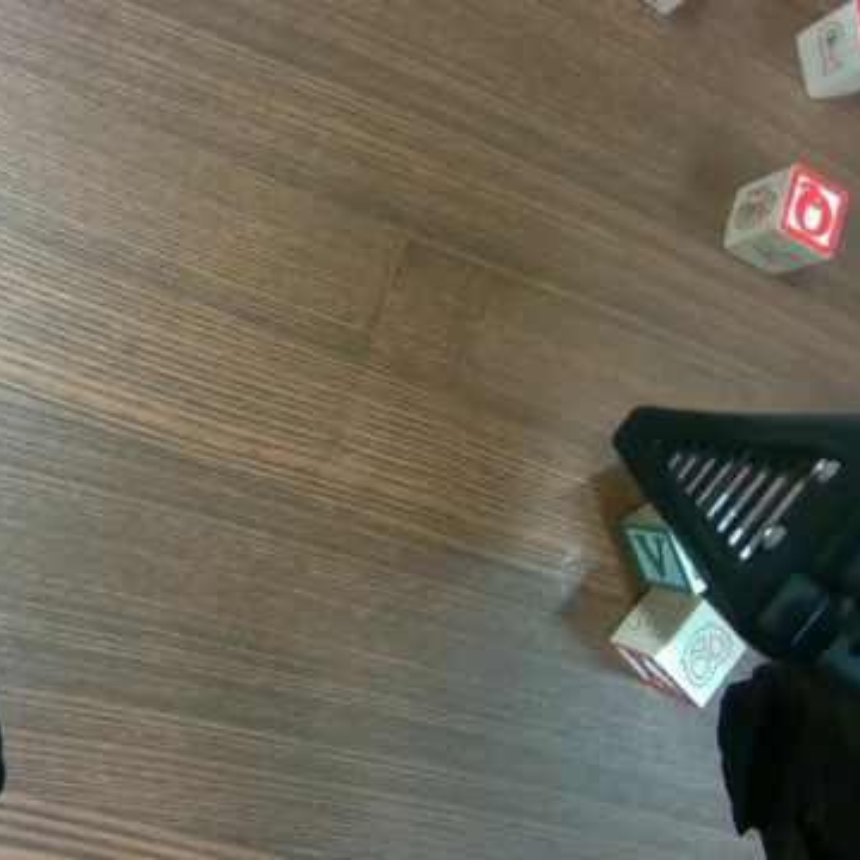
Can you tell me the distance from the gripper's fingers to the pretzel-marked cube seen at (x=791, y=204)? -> Approx. 294 mm.
